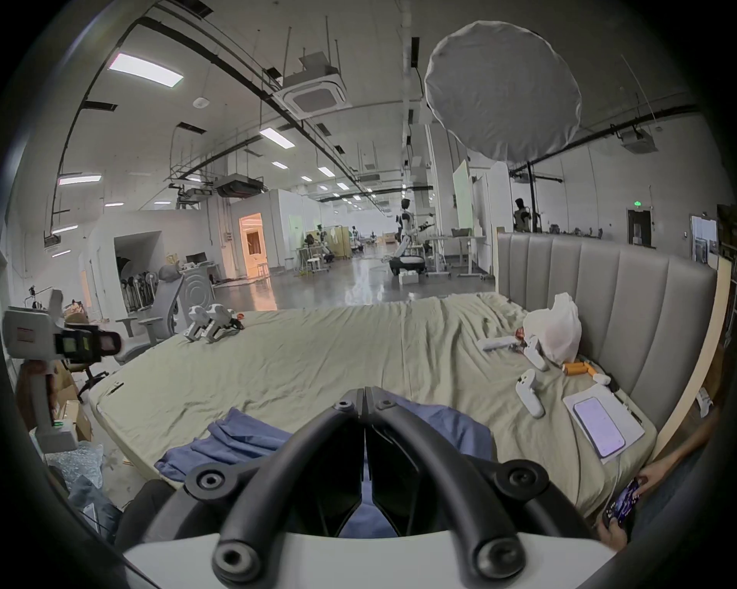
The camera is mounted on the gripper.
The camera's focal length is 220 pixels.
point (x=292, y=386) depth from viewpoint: 0.57 metres.
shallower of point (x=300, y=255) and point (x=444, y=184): Point (x=444, y=184).
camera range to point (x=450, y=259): 5.34 metres.
